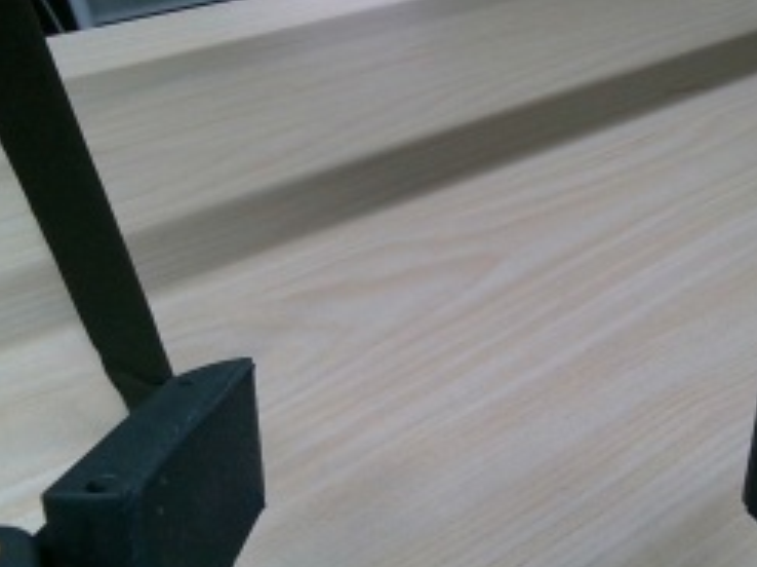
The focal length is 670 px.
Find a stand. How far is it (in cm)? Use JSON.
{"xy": [66, 195], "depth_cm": 9.7}
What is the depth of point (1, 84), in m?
0.086
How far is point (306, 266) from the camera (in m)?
0.180
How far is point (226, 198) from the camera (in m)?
0.209
